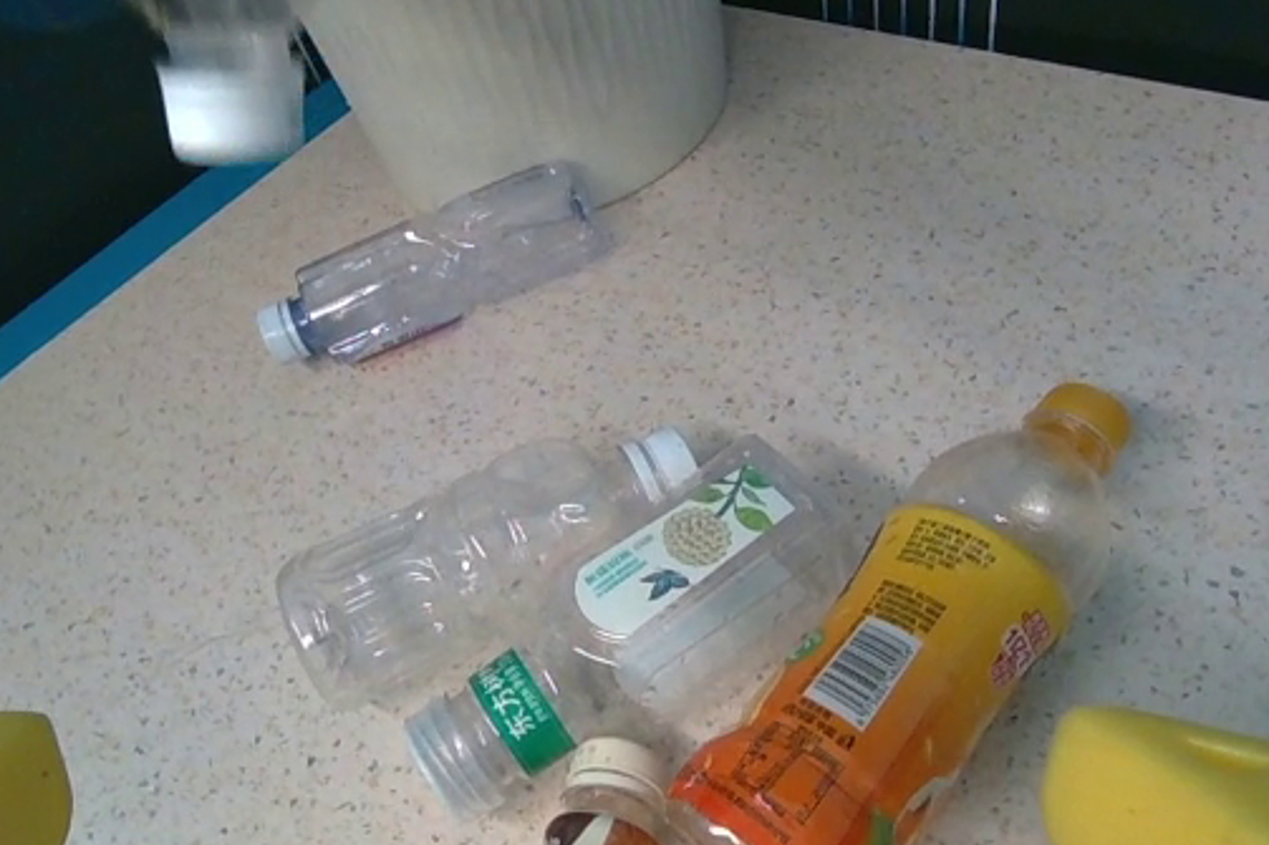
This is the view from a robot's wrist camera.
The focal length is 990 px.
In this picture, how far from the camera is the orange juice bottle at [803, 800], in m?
0.26 m

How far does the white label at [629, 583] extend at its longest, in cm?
8 cm

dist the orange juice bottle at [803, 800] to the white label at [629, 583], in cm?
9 cm

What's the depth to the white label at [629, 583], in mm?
323 mm

